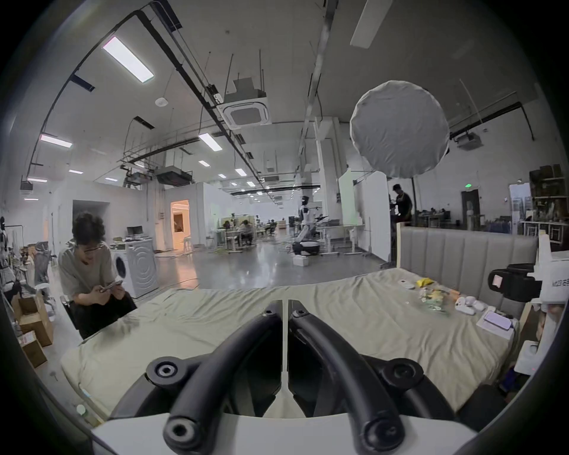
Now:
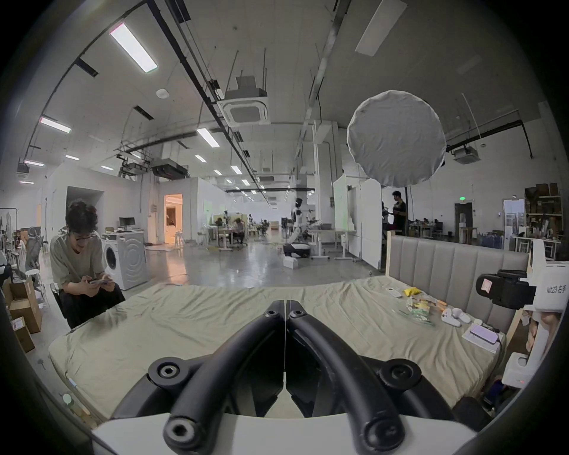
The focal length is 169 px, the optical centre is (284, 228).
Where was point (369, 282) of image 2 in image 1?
[381, 275]
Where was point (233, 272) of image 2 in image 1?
[244, 274]
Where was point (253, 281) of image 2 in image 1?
[263, 281]
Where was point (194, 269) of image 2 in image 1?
[205, 273]
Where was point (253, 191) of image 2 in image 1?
[259, 192]
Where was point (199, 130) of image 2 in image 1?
[201, 135]
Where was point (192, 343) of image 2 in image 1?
[207, 346]
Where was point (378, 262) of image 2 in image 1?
[388, 255]
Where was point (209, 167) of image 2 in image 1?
[213, 171]
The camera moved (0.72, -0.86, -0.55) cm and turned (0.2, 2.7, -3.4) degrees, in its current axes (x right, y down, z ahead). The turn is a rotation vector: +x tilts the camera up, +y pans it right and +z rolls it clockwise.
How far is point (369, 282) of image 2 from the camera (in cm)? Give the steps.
Same point in image 1: (381, 275)
Lens distortion: too large to triangulate
Depth by eye ≈ 117.4 cm
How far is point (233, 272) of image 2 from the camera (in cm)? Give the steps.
Same point in image 1: (244, 274)
Lens distortion: small
Corrected for the turn = (244, 274) rotated by (-0.2, -2.7, 3.4) degrees = (233, 273)
Shift in y = 273 − 272 = 1 px, too small to triangulate
Depth by eye ≈ 316.4 cm
